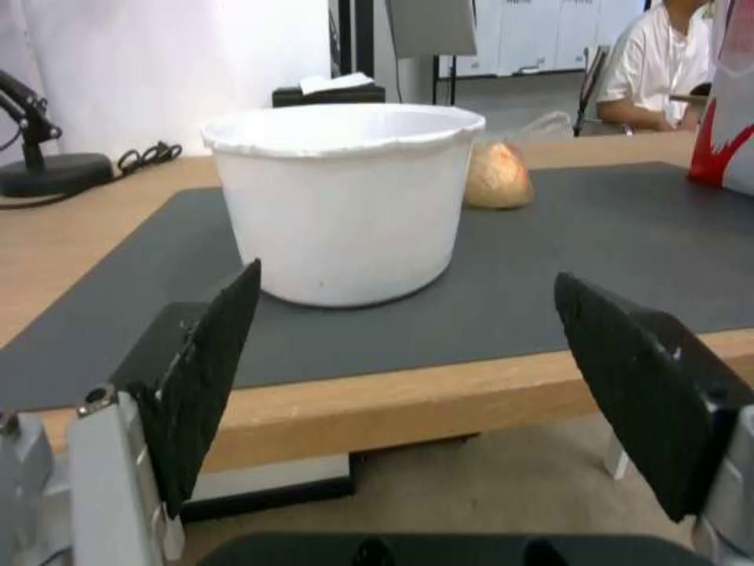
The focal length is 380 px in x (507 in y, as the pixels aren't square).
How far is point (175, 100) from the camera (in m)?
0.758
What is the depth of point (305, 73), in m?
0.780
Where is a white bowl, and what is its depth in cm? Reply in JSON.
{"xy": [344, 193], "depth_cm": 25.1}
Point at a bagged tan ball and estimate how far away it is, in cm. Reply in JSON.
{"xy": [499, 183], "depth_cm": 44.7}
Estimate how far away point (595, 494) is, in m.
1.116
